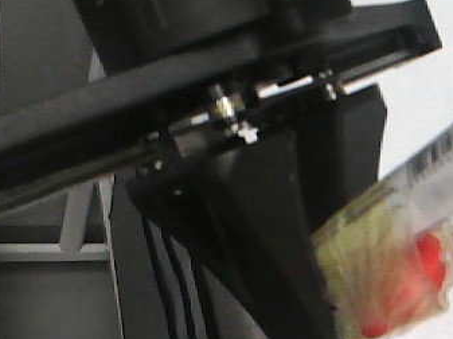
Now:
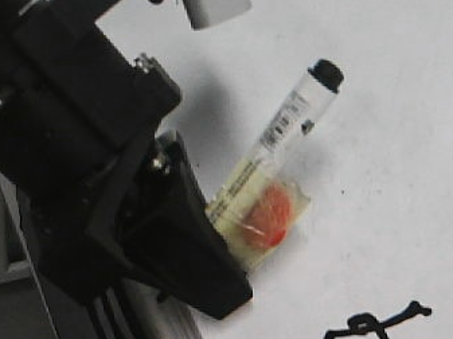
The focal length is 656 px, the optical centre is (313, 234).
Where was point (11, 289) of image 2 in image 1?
[80, 268]
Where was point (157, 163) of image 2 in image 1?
moved
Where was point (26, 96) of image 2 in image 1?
moved
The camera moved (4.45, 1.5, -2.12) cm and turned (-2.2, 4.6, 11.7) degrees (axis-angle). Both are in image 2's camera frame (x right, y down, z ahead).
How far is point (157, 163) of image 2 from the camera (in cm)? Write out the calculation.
Same point in image 1: it moved, so can't triangulate
Depth by eye ≈ 24.9 cm
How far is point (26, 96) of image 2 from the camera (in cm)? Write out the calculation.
Same point in image 1: it moved, so can't triangulate
Depth by eye ≈ 22.4 cm
